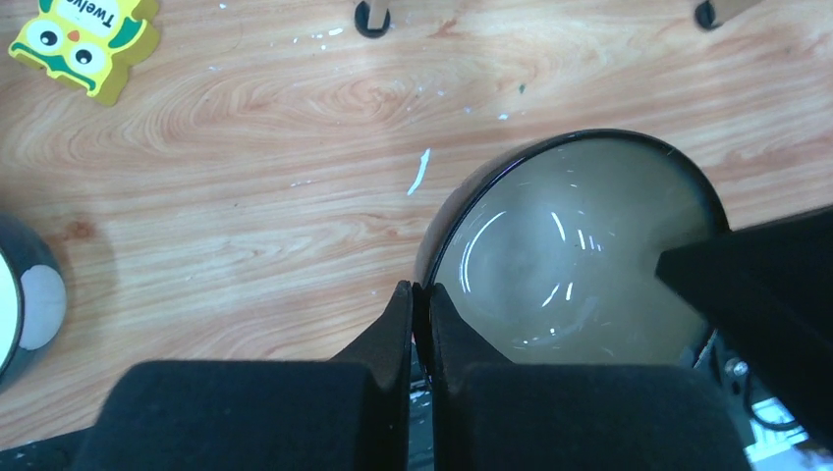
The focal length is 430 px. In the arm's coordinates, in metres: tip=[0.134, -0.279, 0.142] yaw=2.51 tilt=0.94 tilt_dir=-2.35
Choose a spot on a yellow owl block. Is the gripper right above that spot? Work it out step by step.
Yellow owl block: at (87, 38)
Spot straight below the gripper: (384, 276)
Gap right in the picture ≈ -0.171 m
Gap up in the picture ≈ 0.130 m
Picture right, in the arm's axes = (cos(yaw), sin(yaw)) = (cos(2.51), sin(2.51)) = (-0.807, 0.590)
Picture up, in the arm's axes = (-sin(yaw), cos(yaw)) = (-0.590, -0.807)
Move = gap right × picture right + gap up × picture up = -0.171 × (-0.807, 0.590) + 0.130 × (-0.590, -0.807) = (0.061, -0.206) m
New position = tip + move = (0.134, -0.279) + (0.061, -0.206) = (0.195, -0.485) m
Distance to move = √(0.061² + (-0.206)²) = 0.215 m
Lined up (within 0.02 m)? 0.215 ≥ 0.02, so no
